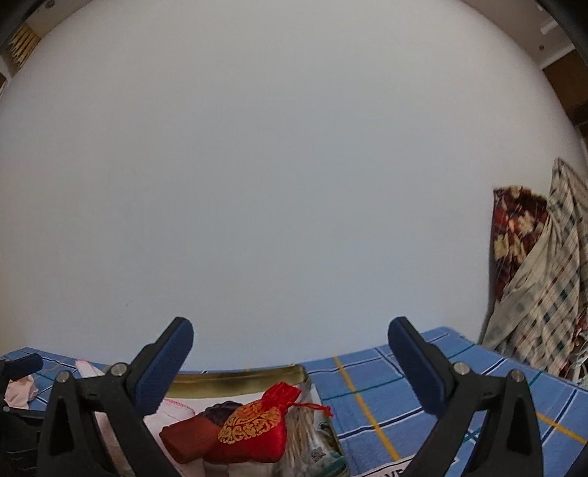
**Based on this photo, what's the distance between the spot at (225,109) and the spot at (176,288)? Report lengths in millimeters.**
317 mm

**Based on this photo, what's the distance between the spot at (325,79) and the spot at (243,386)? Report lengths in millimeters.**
522 mm

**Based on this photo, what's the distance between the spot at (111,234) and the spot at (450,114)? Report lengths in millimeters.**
763 mm

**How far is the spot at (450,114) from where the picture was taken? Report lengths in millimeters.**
401 mm

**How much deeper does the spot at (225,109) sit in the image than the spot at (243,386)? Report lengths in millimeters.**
82 mm

